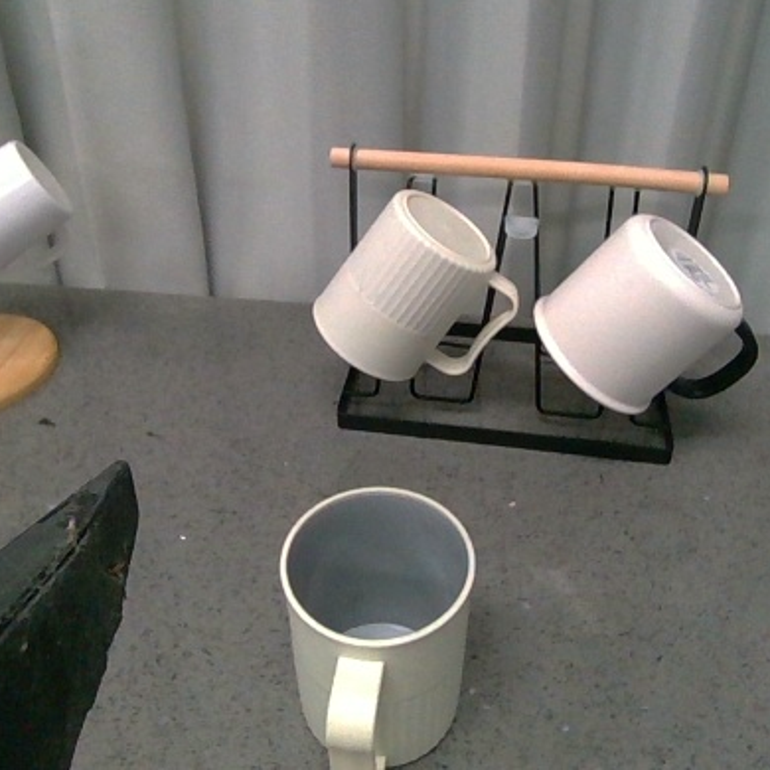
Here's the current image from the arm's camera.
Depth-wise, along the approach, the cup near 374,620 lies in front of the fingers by 19.5 cm.
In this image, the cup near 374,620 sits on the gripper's left.
